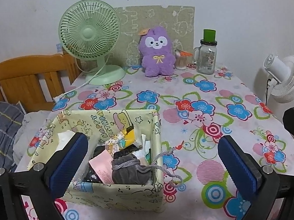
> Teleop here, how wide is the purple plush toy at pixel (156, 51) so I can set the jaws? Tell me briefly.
The purple plush toy at pixel (156, 51): about 14.3 cm.
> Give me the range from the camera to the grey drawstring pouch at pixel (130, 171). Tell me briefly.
About 19.9 cm.
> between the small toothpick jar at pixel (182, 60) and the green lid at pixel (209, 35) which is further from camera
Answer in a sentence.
The small toothpick jar is deeper.
